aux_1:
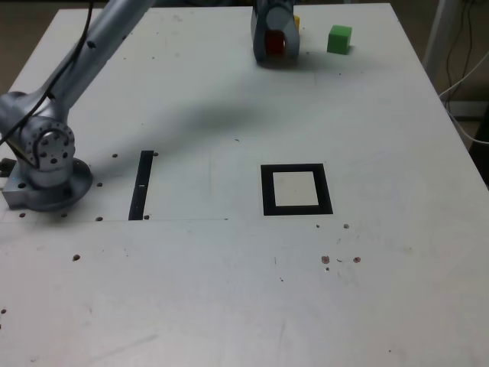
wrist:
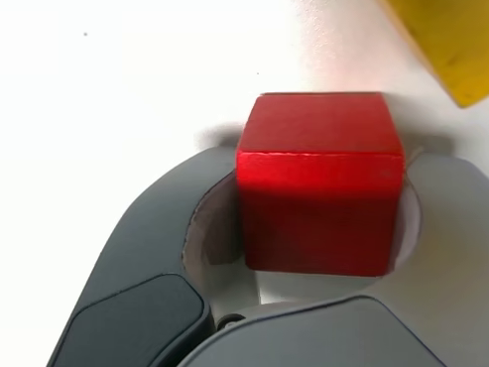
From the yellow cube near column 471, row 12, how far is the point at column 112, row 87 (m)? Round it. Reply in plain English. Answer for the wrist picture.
About 0.11 m.
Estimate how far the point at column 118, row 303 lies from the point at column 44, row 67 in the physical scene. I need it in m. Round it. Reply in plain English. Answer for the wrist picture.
Roughly 0.10 m in a straight line.
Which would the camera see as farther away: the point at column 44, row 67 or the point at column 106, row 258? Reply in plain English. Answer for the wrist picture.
The farther one is the point at column 44, row 67.
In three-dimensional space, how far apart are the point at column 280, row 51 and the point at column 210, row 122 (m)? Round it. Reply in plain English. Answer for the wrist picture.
roughly 0.03 m
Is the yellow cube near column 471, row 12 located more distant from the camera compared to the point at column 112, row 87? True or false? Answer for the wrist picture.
False
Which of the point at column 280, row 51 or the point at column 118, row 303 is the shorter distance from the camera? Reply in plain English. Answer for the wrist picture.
The point at column 118, row 303 is closest.
